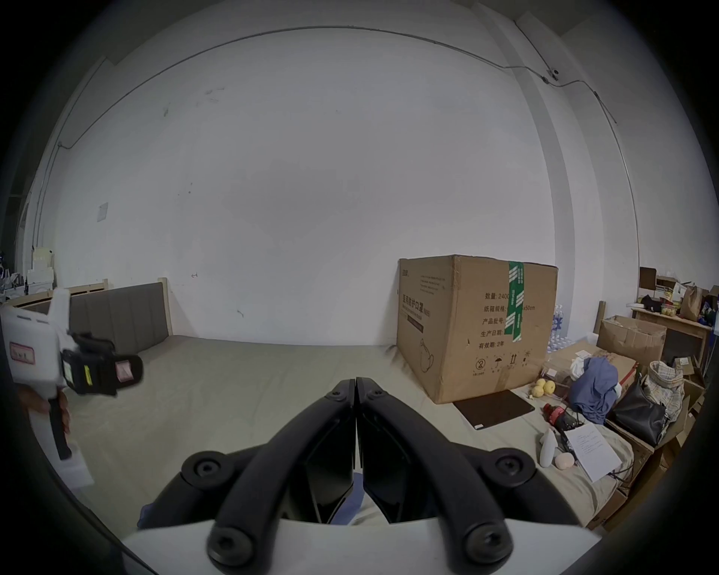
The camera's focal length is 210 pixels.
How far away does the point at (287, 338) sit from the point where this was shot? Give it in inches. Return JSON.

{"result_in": 45.8}

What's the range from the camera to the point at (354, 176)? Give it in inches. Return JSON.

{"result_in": 43.5}

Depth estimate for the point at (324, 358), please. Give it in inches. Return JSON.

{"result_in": 38.8}

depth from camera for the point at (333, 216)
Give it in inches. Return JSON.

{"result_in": 44.1}

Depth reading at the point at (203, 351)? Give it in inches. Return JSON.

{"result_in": 35.1}

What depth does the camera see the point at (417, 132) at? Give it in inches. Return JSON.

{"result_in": 43.3}

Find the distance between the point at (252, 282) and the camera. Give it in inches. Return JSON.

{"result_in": 43.8}

